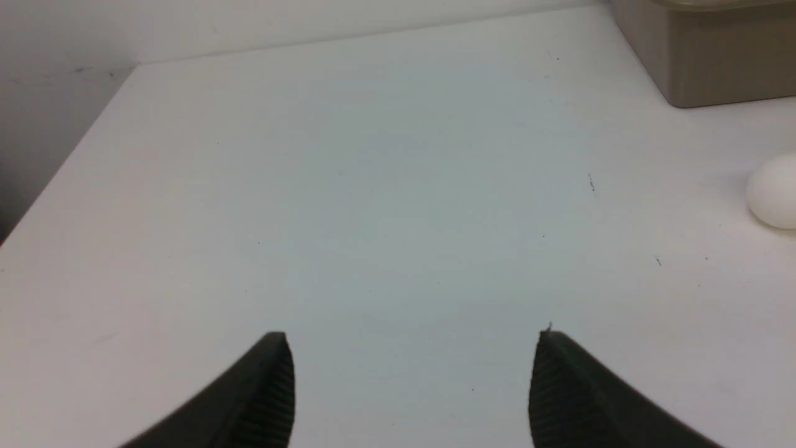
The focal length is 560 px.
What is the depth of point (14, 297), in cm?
35.0
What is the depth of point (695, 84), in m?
0.381
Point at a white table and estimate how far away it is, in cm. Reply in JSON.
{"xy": [373, 186], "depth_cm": 38.5}
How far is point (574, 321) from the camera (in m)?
0.285
